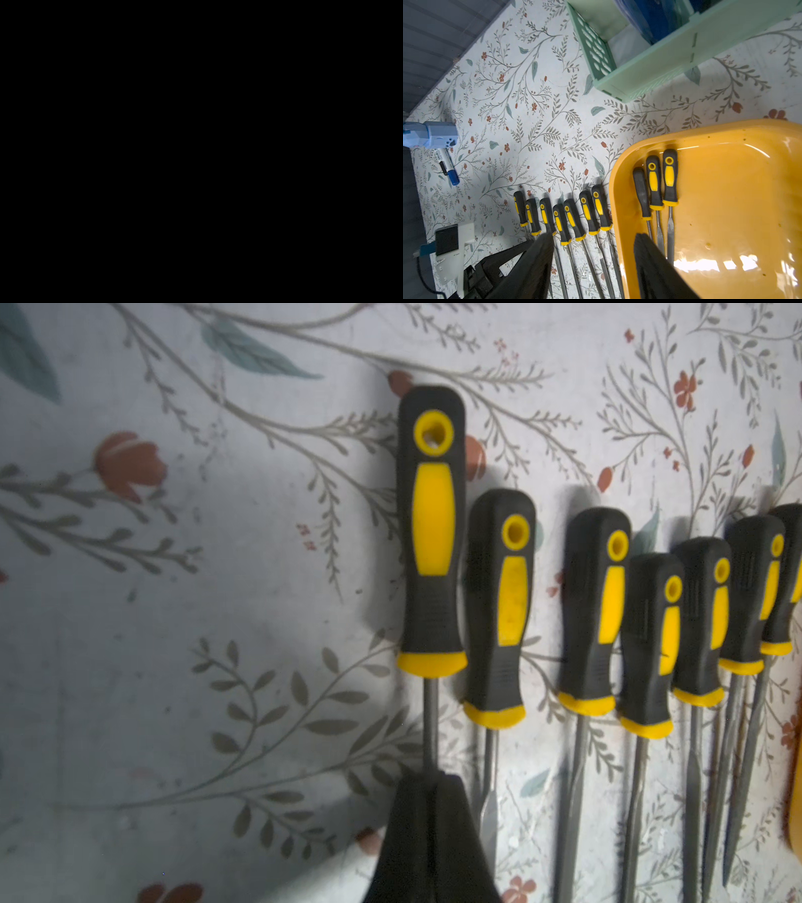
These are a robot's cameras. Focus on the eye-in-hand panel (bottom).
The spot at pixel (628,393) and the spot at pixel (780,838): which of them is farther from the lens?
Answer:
That's the spot at pixel (780,838).
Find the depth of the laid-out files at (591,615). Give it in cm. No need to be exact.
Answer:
It's about 10 centimetres away.
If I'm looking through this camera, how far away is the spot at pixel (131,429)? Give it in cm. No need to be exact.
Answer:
It's about 7 centimetres away.
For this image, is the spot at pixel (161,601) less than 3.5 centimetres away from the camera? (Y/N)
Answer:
N
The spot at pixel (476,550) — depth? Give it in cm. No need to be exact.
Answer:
I'd say 9 centimetres.
